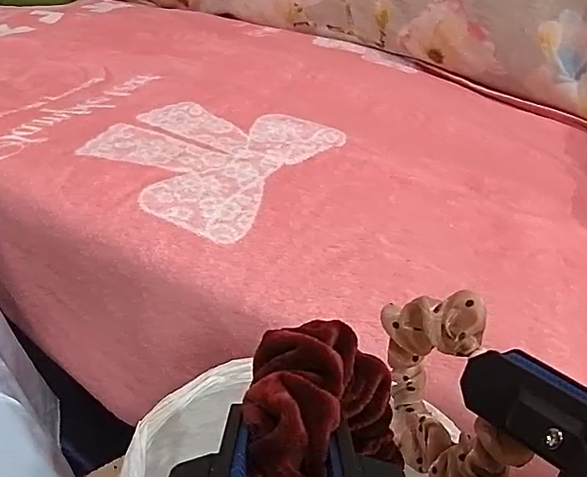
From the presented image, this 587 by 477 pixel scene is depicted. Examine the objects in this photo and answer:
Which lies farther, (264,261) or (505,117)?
(505,117)

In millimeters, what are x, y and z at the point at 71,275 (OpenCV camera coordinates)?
(-210, 31, 457)

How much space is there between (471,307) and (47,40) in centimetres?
85.7

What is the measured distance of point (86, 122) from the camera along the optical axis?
0.546 metres

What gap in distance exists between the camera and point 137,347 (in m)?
0.450

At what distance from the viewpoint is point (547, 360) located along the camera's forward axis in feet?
1.229

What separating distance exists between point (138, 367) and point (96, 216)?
147mm

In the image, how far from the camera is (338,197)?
19.89 inches

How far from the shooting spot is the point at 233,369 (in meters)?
0.346

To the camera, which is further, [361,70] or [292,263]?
[361,70]

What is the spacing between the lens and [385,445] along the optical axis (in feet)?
0.438

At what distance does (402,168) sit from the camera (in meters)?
0.574

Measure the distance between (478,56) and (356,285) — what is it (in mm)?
625

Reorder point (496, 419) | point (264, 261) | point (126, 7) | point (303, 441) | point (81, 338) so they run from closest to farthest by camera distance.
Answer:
point (303, 441)
point (496, 419)
point (264, 261)
point (81, 338)
point (126, 7)

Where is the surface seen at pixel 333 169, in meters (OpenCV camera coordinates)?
(0.043, -0.074, 0.548)

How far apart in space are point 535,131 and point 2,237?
760 mm

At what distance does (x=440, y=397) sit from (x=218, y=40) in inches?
27.04

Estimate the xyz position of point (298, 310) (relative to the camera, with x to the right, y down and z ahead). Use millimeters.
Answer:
(4, 53, 379)

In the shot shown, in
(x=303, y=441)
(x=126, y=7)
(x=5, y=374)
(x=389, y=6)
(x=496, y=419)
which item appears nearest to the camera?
(x=303, y=441)

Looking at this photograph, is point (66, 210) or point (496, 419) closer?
point (496, 419)

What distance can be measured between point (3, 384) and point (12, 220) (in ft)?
0.663

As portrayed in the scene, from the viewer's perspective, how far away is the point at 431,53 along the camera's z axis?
880 millimetres

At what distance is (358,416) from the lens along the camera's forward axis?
13.4 centimetres
